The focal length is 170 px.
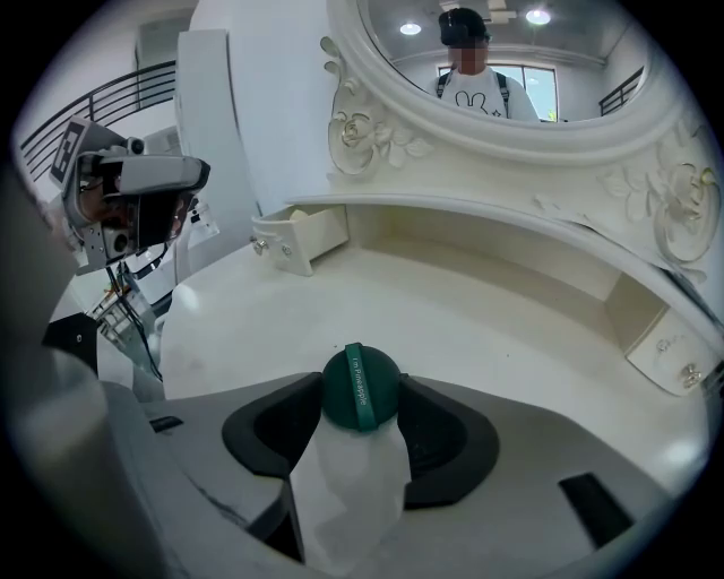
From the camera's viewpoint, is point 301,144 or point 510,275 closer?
point 510,275

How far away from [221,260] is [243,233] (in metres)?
0.577

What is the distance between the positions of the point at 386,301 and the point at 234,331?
171 millimetres

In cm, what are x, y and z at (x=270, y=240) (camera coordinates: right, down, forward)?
(-12.7, -6.6, 21.5)

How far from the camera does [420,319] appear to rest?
151mm

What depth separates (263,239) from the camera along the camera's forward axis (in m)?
0.231

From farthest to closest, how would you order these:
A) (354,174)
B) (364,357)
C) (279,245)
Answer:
(354,174)
(279,245)
(364,357)

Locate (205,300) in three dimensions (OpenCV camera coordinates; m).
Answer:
(-0.253, 0.020, 0.217)

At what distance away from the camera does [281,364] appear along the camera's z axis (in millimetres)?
128

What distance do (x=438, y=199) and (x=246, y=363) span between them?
23.1cm

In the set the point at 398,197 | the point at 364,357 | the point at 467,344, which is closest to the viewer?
the point at 364,357

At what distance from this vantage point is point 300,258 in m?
0.208

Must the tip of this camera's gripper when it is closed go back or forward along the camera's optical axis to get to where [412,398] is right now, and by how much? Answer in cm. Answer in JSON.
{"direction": "back", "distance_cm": 2.8}

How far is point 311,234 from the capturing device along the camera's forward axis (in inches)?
8.57

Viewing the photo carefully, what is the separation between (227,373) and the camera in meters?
0.121

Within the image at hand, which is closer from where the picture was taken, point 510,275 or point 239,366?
point 239,366

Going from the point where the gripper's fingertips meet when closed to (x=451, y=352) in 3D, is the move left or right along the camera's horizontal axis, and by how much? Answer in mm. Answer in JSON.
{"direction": "right", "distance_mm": 77}

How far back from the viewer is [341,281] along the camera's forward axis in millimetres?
211

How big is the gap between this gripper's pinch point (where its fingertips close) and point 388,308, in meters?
0.076

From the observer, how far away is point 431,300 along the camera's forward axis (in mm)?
168

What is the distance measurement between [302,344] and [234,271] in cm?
24.3

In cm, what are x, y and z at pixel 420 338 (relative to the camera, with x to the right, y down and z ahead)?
(4.8, 4.3, 13.5)

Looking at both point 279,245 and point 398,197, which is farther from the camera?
point 279,245

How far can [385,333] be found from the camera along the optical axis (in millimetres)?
144

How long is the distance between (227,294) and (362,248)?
224 millimetres

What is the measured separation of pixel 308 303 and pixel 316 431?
126mm

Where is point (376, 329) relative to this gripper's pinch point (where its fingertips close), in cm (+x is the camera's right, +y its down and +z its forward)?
(1.9, -1.6, 4.2)
